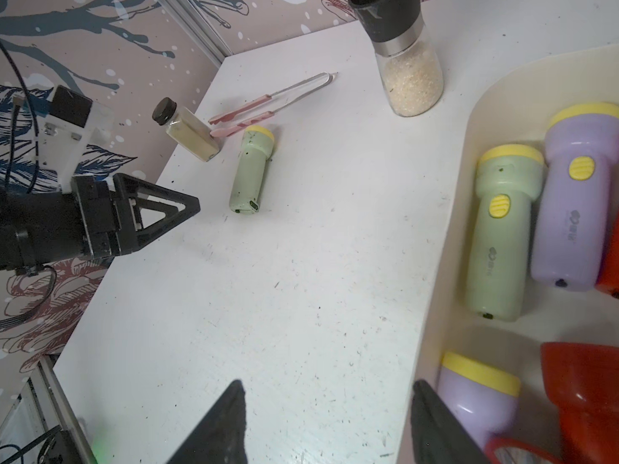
Lateral shift needed to align the end effector with the small spice jar @ <385, 4>? Answer in a sentence. The arm's lateral step to align the jaws with the small spice jar @ <385, 4> is 4.4 cm right.
how far in front of the tool tip is the small spice jar @ <385, 4>, along the approach
Answer in a sentence. In the gripper's forward direction, the gap from the tips to the small spice jar @ <385, 4> measures 22.3 cm.
Robot, how far up or down in your own frame do you need to shift to line up with the small spice jar @ <385, 4>? Answer in a sentence. In the tool frame, the up-or-down offset from the tool line to the small spice jar @ <385, 4> is 14.0 cm up.
